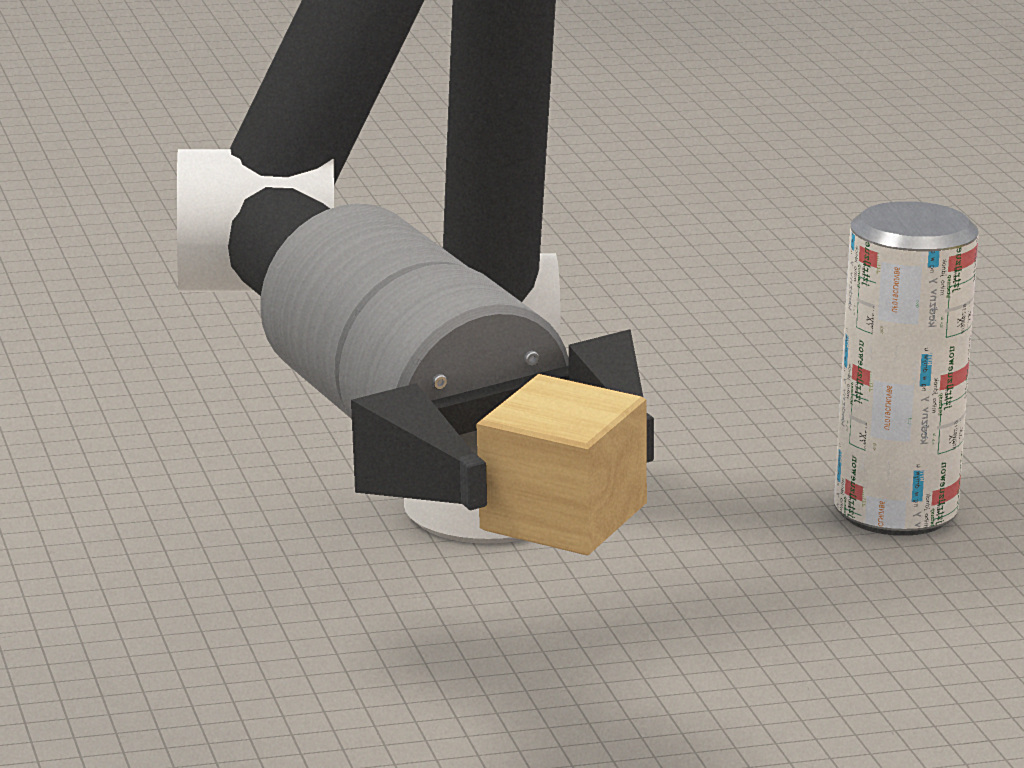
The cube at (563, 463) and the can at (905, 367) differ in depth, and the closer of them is the cube.
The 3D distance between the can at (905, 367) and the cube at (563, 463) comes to 0.42 m.
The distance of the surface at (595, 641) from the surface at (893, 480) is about 0.17 m.
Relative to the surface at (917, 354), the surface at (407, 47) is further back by 0.69 m.
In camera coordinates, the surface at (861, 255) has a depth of 1.51 m.
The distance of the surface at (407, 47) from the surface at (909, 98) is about 0.31 m.
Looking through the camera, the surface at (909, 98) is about 2.14 m away.
